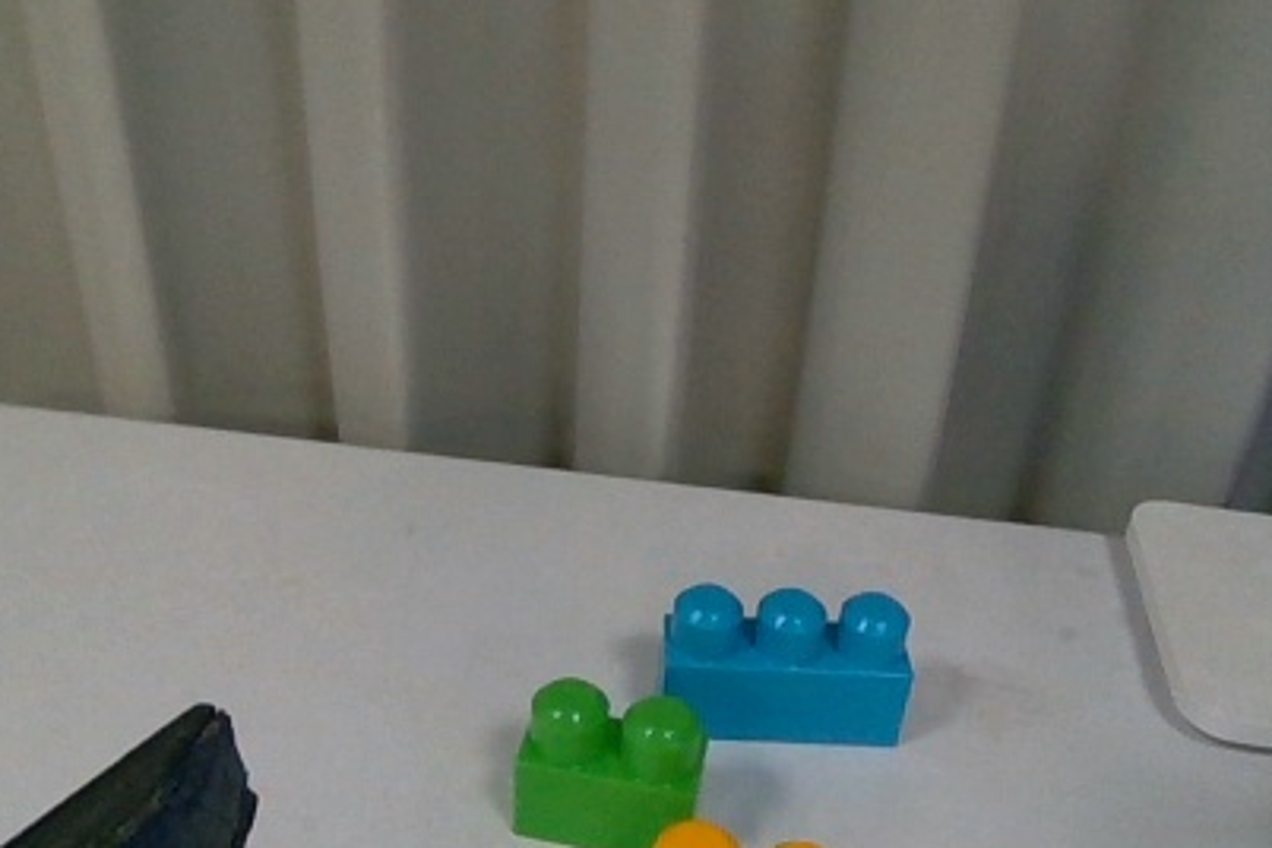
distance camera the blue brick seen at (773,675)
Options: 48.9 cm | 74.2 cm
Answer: 48.9 cm
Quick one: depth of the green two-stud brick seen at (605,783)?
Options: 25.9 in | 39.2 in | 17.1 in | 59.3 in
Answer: 17.1 in
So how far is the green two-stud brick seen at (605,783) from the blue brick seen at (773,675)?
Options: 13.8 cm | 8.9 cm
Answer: 8.9 cm
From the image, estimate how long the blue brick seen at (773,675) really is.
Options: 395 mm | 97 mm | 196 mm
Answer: 97 mm
